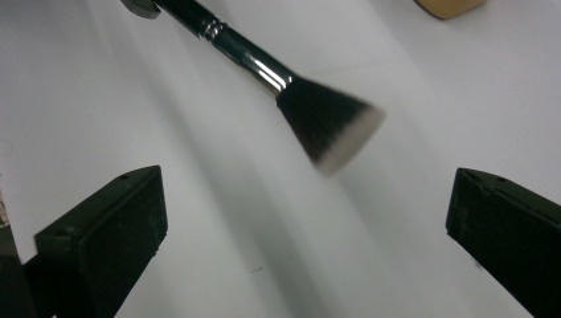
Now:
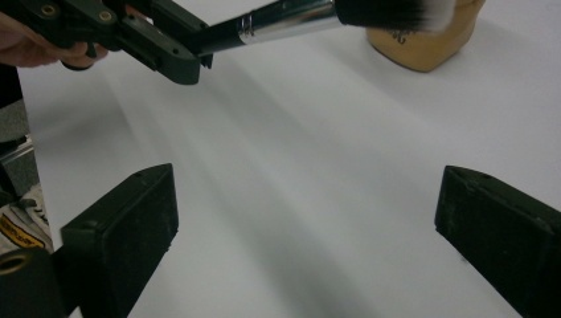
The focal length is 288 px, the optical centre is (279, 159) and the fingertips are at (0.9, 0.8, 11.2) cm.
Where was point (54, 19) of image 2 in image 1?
out of view
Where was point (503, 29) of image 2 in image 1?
out of view
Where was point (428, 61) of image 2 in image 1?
[448, 8]
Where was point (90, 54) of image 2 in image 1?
out of view
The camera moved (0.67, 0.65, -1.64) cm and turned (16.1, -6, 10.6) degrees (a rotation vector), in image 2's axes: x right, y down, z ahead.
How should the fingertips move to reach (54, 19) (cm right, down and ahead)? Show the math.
Same point in image 1: out of view, so can't triangulate
Depth by eye ≈ 13.1 cm
Right of the camera = (x − centre x) × depth ÷ focal length = (54 − 279) × 13.1 ÷ 288 = -10.2 cm
Down from the camera = (y − centre y) × depth ÷ focal length = (19 − 159) × 13.1 ÷ 288 = -6.4 cm
Offset = (right, down, depth) − fingertips = (-10.2, -6.4, 13.1) − (0.9, 0.8, 11.2) = (-11.1, -7.2, 1.9) cm
Between the fingers? no
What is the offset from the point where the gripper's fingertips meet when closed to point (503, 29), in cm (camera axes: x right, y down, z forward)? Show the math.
Same point in image 1: out of view, so can't triangulate
Depth by eye ≈ 25.3 cm
Right of the camera ≈ 19.9 cm
Down from the camera ≈ -11.5 cm
Offset = (right, down, depth) − fingertips = (19.9, -11.5, 25.3) − (0.9, 0.8, 11.2) = (19.0, -12.3, 14.1) cm
Between the fingers? no
